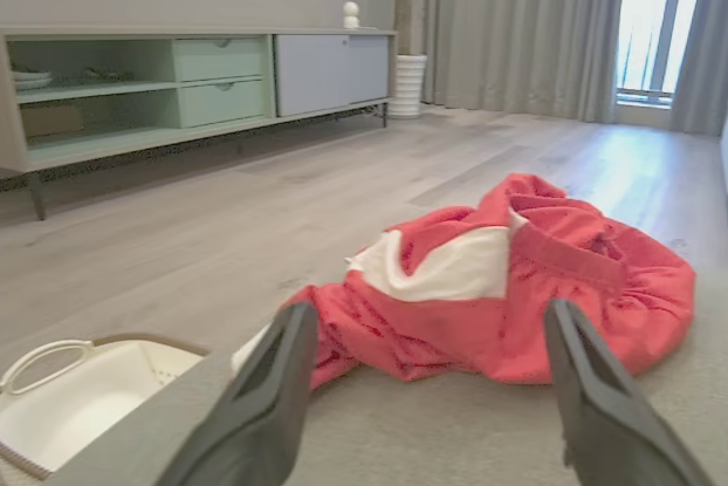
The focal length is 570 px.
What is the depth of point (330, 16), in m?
3.081
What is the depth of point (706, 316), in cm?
38.6
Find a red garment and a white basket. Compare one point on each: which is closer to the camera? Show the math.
Red garment: at (434, 305), depth ≈ 28.3 cm
White basket: at (39, 419), depth ≈ 69.4 cm
Comparison: 28.3 < 69.4
Closer to the camera: red garment
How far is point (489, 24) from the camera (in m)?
3.849
